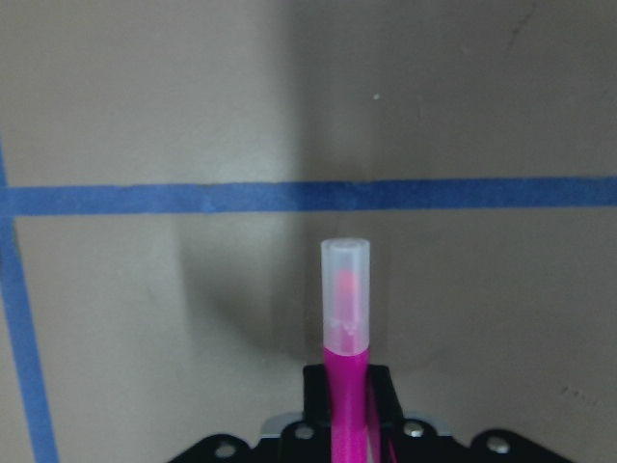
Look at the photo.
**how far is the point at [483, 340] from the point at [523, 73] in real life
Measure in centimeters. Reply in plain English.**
That's roughly 9.4 cm.

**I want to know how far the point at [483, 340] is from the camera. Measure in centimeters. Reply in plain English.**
It's 16.6 cm away.

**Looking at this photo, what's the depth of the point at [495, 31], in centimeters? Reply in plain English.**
Roughly 14.1 cm.

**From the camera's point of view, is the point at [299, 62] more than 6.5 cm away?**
yes

